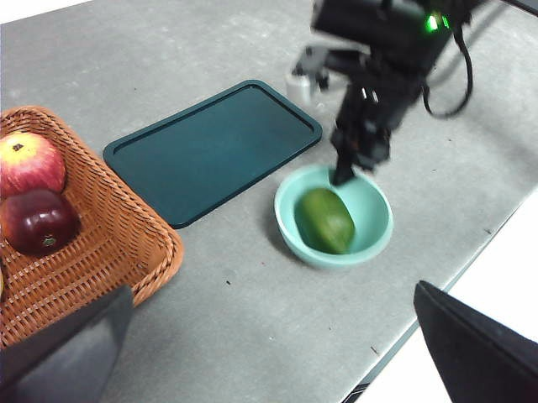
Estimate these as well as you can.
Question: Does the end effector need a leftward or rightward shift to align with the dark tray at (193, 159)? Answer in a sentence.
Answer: Relative to the gripper, the dark tray at (193, 159) is on the left.

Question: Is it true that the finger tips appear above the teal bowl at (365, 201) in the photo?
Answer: No.

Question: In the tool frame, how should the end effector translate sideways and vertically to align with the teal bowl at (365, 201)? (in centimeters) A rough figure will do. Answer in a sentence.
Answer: Aligning the claw with the teal bowl at (365, 201) in the end effector's frame takes 10 centimeters right and 8 centimeters down.

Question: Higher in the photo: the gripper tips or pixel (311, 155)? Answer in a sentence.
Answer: Pixel (311, 155) is higher in the photo.

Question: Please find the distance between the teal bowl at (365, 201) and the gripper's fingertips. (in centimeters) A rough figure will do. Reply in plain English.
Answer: Straight-line range from the fingertips to the teal bowl at (365, 201): 32 centimeters.

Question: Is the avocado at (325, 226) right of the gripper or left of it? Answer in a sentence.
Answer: The avocado at (325, 226) is positioned to the gripper's right.

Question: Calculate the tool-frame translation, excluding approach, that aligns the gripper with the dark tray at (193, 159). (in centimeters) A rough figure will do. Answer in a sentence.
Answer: The sideways and vertical offset from the gripper's axis to the dark tray at (193, 159) is 11 centimeters left and 5 centimeters down.

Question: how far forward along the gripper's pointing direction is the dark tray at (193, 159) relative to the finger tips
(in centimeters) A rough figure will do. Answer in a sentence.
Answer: In the pointing direction, the distance still to close between the jaws and the dark tray at (193, 159) is 38 centimeters.

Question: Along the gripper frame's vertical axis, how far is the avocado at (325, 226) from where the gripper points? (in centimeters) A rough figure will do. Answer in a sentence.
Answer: In the gripper's frame, the vertical correction needed to align with the avocado at (325, 226) is 9 centimeters down.

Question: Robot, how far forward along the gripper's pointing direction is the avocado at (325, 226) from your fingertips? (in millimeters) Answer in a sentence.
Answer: The fingertips would come level with the avocado at (325, 226) after a forward move of 262 millimeters.

